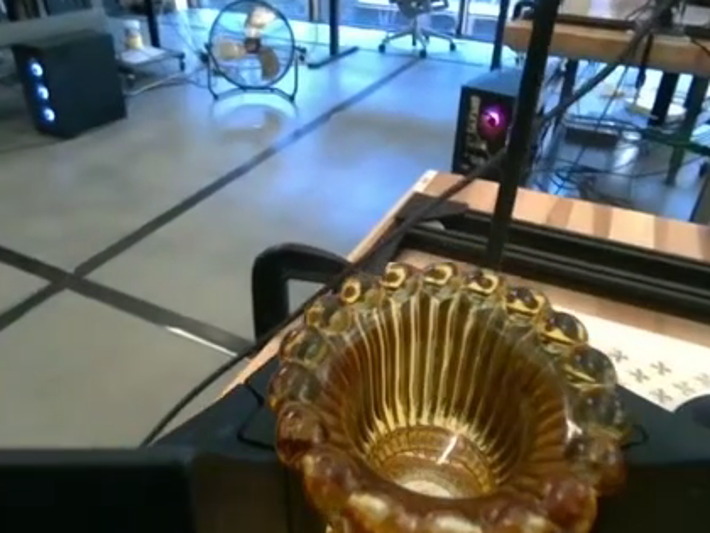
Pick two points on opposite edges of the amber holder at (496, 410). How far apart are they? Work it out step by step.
Physical size ≈ 4.4 cm
Edges: (271, 405), (621, 405)
Size in pixels = 621 - 271 = 350 px
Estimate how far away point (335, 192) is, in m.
2.54
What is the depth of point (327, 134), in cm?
318.0
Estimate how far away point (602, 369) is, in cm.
7.8
